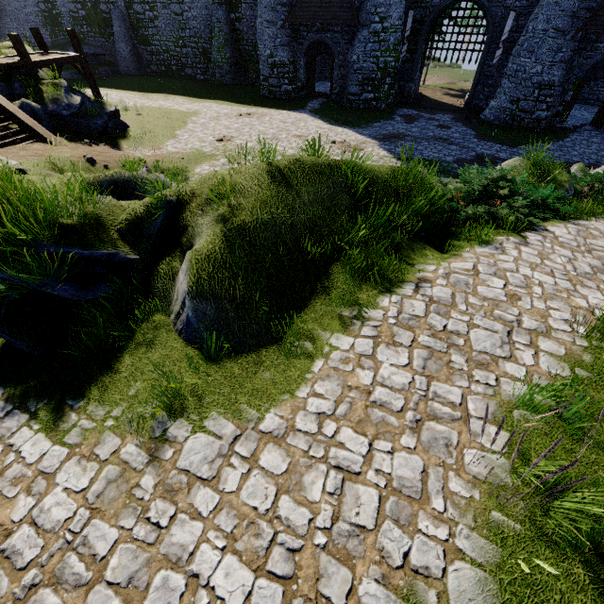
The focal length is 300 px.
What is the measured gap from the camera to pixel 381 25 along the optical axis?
71.3ft

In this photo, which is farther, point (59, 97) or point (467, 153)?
point (467, 153)

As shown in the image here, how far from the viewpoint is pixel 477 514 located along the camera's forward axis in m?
2.79

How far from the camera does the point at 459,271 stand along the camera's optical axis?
5301 millimetres

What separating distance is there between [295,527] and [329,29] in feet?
103

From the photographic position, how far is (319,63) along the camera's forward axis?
104ft

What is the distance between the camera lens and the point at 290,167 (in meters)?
5.94

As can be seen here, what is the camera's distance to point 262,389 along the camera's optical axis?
391cm

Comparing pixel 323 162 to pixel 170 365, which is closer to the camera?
pixel 170 365

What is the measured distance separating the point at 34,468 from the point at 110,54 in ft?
163

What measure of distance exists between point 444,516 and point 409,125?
24.8 metres

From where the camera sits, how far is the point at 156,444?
347 cm

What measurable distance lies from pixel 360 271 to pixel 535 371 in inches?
106

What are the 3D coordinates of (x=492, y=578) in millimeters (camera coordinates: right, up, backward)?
(1563, -2277, -2482)

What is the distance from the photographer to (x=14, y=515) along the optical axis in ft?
9.98

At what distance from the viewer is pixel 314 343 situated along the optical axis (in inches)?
172

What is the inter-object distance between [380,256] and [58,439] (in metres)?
5.46

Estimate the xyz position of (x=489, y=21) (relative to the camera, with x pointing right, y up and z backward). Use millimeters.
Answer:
(13550, 20308, -21844)

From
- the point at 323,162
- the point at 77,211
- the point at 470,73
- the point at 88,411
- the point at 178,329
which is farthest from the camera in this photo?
the point at 470,73

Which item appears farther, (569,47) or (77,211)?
(569,47)

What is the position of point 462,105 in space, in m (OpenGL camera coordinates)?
(14.52, 17.76, -27.25)

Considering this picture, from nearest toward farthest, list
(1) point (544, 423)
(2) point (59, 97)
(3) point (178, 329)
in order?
(1) point (544, 423) < (3) point (178, 329) < (2) point (59, 97)

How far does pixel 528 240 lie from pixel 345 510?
21.4ft
